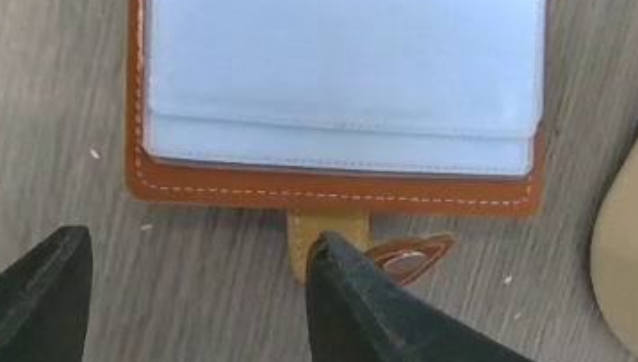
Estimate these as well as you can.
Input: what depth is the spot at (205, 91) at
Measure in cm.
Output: The camera is 17.2 centimetres from the spot at (205, 91).
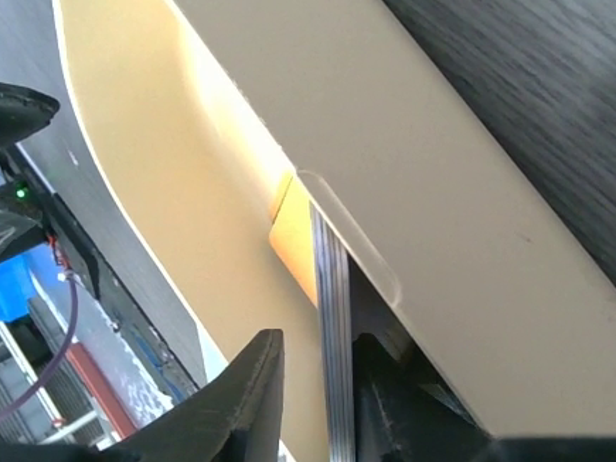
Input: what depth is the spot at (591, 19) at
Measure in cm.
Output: The camera is 9.2 centimetres from the spot at (591, 19).
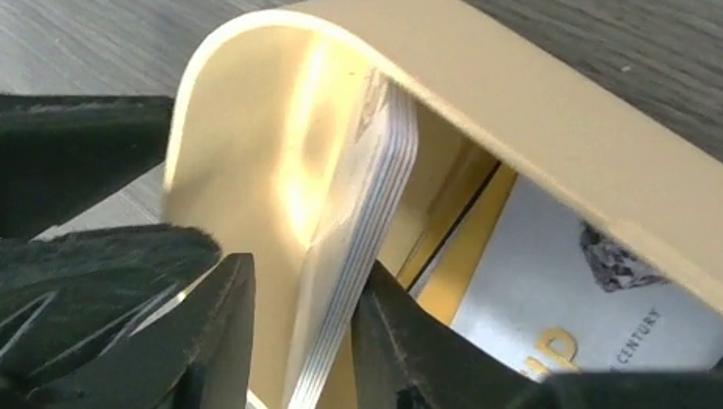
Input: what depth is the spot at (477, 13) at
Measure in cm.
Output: The camera is 13.3 centimetres from the spot at (477, 13).
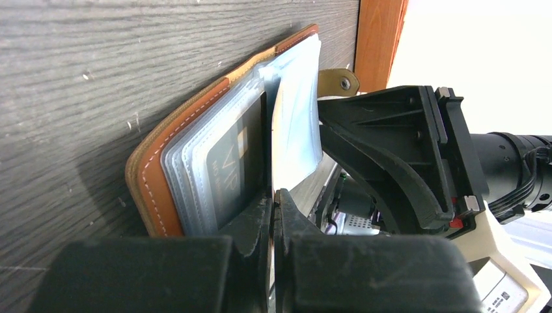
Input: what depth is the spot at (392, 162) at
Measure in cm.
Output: The camera is 18.0 centimetres from the spot at (392, 162).
